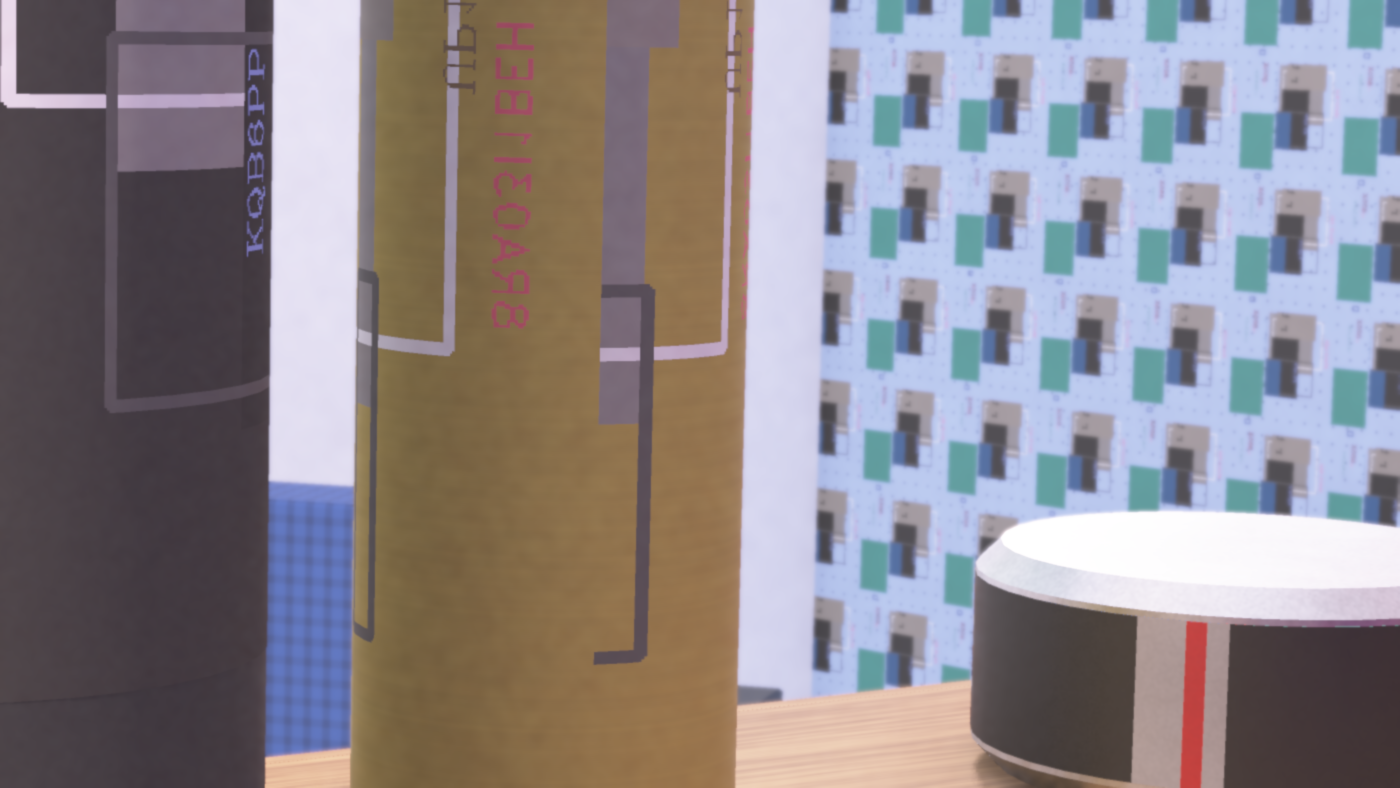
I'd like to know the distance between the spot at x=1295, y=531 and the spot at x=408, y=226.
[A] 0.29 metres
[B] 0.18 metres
B
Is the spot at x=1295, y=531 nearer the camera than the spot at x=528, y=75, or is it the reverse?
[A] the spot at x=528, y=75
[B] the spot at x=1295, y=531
A
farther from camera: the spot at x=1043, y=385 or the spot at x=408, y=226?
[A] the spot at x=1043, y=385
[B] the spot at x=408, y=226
A
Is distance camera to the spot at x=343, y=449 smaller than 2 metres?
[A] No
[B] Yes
A
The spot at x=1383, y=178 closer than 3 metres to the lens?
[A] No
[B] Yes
A
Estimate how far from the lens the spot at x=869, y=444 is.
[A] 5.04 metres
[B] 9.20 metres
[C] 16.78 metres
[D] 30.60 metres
A
